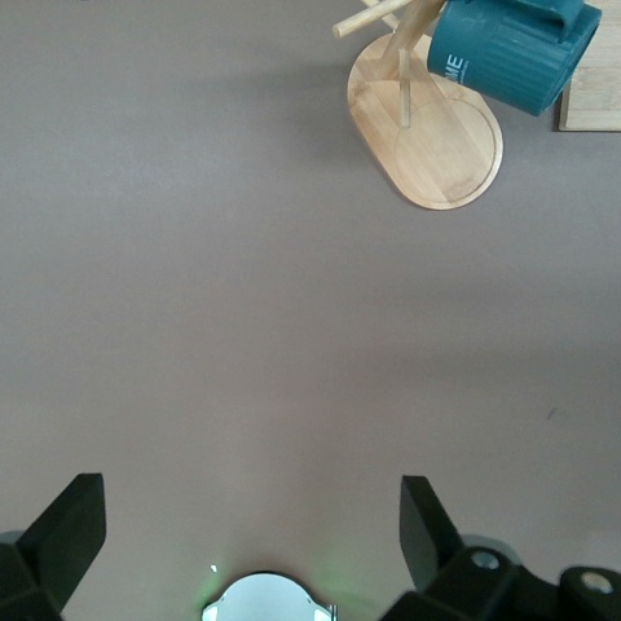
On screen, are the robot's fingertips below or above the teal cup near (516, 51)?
Below

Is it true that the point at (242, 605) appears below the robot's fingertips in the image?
Yes

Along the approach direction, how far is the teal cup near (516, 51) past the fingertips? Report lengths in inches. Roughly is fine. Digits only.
8

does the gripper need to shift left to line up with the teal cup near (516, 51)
No

